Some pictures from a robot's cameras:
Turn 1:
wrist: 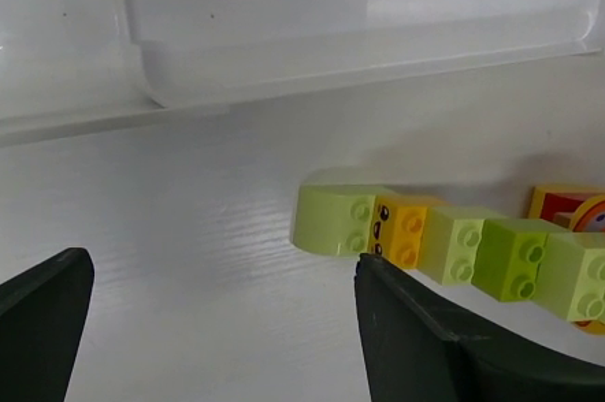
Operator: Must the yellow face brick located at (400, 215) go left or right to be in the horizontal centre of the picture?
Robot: Left
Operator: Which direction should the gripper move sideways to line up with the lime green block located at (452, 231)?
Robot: Right
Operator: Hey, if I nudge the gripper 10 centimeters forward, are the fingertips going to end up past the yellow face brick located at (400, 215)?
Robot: Yes
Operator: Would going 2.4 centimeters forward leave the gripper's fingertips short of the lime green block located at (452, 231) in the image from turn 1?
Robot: Yes
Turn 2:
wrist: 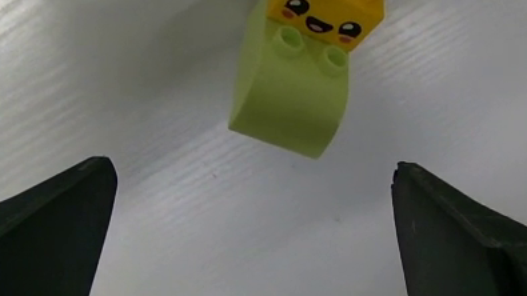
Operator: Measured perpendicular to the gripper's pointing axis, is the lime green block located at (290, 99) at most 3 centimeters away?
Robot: Yes
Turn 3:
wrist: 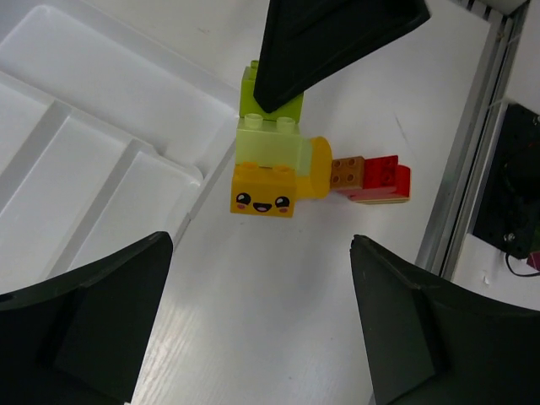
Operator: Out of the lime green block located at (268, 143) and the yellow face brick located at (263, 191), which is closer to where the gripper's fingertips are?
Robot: The yellow face brick
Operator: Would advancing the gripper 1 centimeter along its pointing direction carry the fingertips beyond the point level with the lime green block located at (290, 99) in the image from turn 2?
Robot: No
